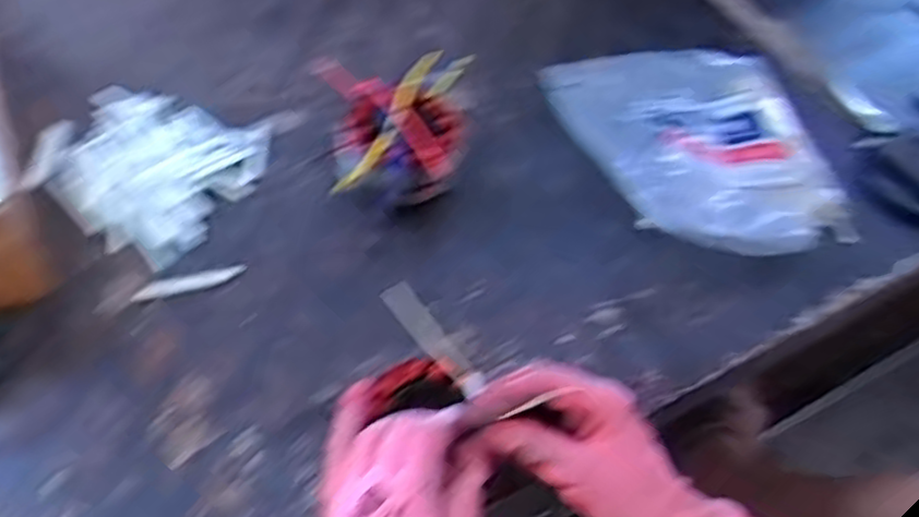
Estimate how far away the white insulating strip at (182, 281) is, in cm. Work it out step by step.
Edge pixels: (135, 293), (244, 271)
Real span ≈ 7.9 cm
Span in the image = √((244 − 135)² + (293 − 271)²) = 111 px
Focal length ≈ 790 px
Distance from the camera = focal length × real span / span in the image = 790 × 7.9 / 111 = 56.2 cm
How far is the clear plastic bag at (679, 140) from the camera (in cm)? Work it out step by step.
Edge pixels: (539, 71), (859, 237)
Real span ≈ 30.1 cm
Span in the image = √((859 − 539)² + (237 − 71)²) = 360 px
Distance from the camera = focal length × real span / span in the image = 790 × 30.1 / 360 = 66.1 cm
